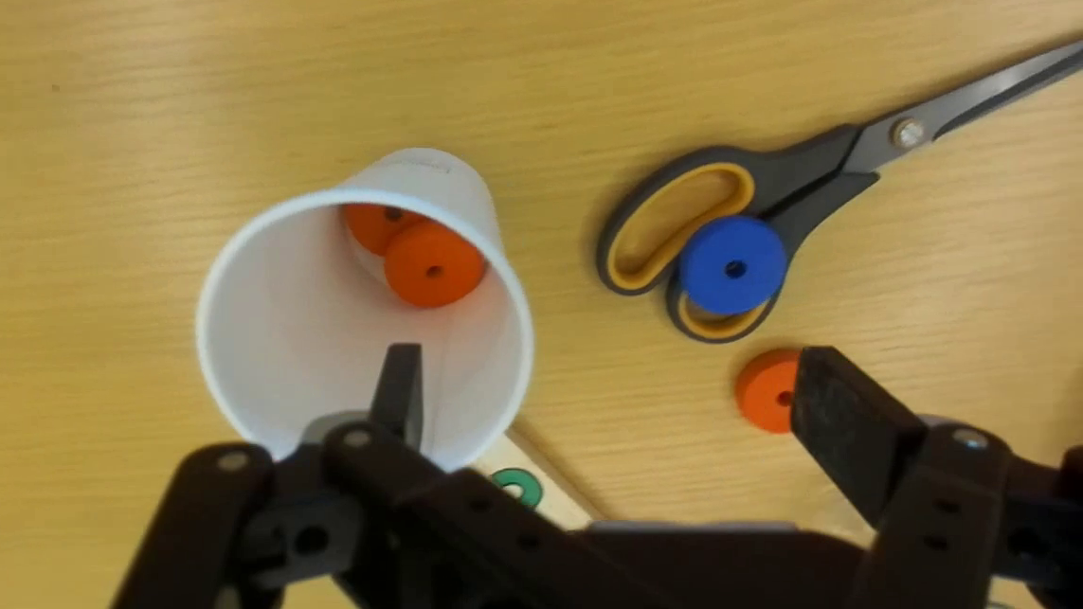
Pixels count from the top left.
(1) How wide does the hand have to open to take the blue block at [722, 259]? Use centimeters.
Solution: Looks like 3.8 centimeters.
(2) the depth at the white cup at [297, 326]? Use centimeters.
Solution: 21.5 centimeters, roughly.
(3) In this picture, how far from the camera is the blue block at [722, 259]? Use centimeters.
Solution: Depth: 25.1 centimeters.
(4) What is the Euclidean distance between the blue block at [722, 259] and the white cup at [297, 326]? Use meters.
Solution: Approximately 0.150 meters.
